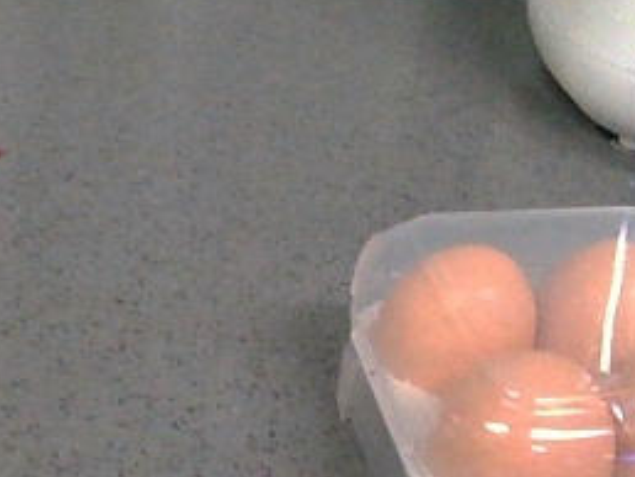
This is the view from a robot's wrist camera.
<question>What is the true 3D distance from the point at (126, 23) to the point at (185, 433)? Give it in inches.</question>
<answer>14.7 inches</answer>
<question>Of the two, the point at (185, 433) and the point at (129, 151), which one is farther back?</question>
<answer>the point at (129, 151)</answer>
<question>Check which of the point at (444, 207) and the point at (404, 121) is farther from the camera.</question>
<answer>the point at (404, 121)</answer>
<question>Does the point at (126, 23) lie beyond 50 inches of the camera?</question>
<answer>no</answer>
